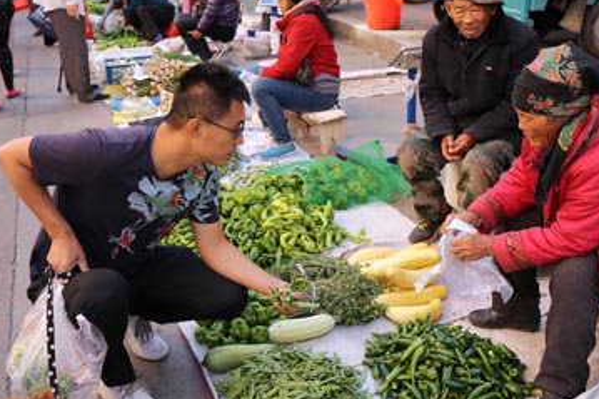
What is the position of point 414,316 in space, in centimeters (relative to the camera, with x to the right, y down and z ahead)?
(59, 60, 358)

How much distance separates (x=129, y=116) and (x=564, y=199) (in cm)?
571

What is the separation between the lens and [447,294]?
3906 millimetres

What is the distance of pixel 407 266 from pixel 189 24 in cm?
682

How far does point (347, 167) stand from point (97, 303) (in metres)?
2.95

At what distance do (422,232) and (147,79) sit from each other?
4.83 m

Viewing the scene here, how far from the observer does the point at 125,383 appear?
2978 mm

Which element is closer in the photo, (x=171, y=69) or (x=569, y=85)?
(x=569, y=85)

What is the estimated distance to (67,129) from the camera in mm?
7398

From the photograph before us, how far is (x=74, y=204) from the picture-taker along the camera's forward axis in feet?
9.34

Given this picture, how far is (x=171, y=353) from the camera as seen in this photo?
3542 millimetres

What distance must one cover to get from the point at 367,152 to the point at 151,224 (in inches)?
111

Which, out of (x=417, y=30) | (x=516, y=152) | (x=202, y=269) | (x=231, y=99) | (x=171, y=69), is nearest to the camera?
(x=231, y=99)

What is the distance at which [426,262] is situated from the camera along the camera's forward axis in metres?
3.91

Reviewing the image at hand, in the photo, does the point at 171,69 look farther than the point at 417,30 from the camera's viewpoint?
No

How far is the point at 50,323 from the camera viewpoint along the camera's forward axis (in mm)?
2630

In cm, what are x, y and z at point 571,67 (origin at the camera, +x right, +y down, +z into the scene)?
(106, -51, 272)

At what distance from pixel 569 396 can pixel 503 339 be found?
781 millimetres

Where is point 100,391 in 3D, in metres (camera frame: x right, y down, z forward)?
(-0.89, 0.86, 3.12)

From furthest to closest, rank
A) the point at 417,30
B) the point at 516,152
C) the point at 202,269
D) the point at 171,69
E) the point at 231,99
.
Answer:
the point at 417,30, the point at 171,69, the point at 516,152, the point at 202,269, the point at 231,99

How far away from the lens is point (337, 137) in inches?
249

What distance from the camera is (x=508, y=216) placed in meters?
3.44

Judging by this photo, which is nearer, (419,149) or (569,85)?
(569,85)
